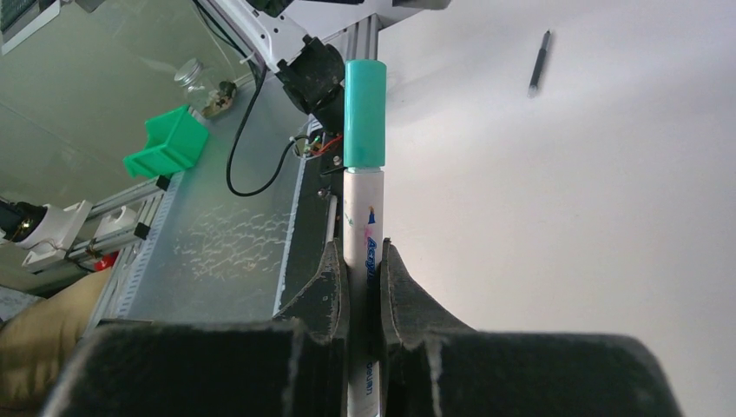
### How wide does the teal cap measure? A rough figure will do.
~11 millimetres

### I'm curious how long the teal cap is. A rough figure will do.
~30 millimetres

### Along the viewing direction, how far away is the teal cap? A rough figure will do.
~104 millimetres

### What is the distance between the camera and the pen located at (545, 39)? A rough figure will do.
~497 millimetres

